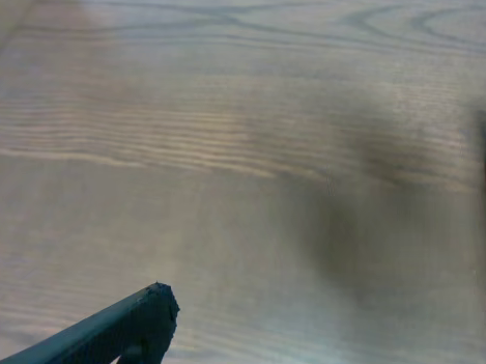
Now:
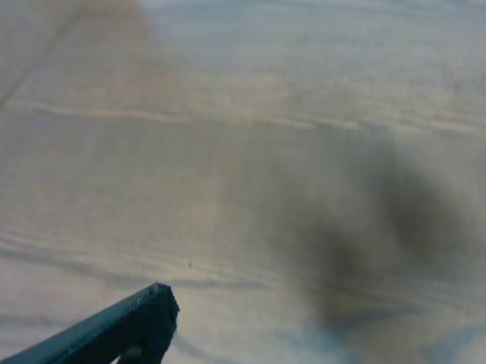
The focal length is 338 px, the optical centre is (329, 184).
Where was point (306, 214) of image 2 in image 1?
[265, 275]
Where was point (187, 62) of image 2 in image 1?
[139, 95]
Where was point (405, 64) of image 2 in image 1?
[369, 104]
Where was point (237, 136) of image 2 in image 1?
[194, 185]
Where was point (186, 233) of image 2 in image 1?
hidden
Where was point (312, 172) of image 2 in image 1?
[272, 228]
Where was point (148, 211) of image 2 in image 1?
[101, 272]
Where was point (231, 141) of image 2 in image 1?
[188, 191]
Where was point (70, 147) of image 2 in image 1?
[13, 196]
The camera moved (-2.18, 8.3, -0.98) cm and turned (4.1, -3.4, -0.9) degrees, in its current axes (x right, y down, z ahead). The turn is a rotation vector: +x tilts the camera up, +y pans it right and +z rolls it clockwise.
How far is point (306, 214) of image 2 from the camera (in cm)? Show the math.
Match in image 1: (265, 275)
Lens distortion: small
Without the rotation = (265, 275) rotated by (-4.1, 3.4, 0.9) degrees = (283, 300)
Disparity in y = 300 - 214 = 86 px
Pixels from centre = 300 - 184 = 116 px
Depth = (focal length * move down - pixels from centre * move ahead) / disparity = (338 * 8.3 - 116 * (-0.98)) / 86 = (2805.4 - (-113.68)) / 86 = 2919.08 / 86 = 33.9 cm
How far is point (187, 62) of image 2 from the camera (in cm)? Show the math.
Match in image 1: (139, 95)
Lens distortion: small
Without the rotation = (139, 95) rotated by (-4.1, 3.4, 0.9) degrees = (168, 120)
Disparity in y = 120 - 62 = 58 px
Pixels from centre = 120 - 184 = -64 px
Depth = (focal length * move down - pixels from centre * move ahead) / disparity = (338 * 8.3 - (-64) * (-0.98)) / 58 = (2805.4 - 62.72) / 58 = 2742.68 / 58 = 47.3 cm
